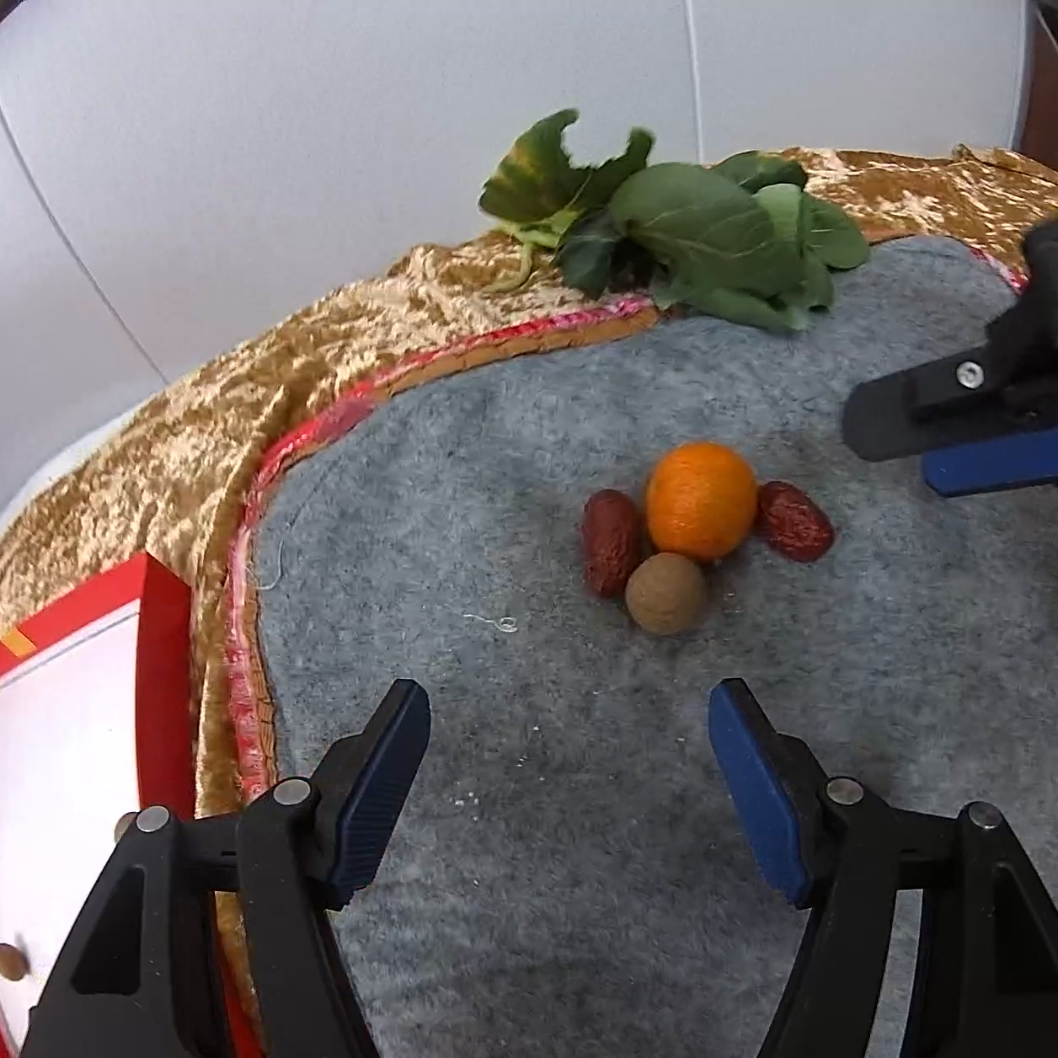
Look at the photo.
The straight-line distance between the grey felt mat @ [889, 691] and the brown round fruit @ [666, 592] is 7.0 cm.
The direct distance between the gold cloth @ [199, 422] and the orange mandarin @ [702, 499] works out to 25.3 cm.
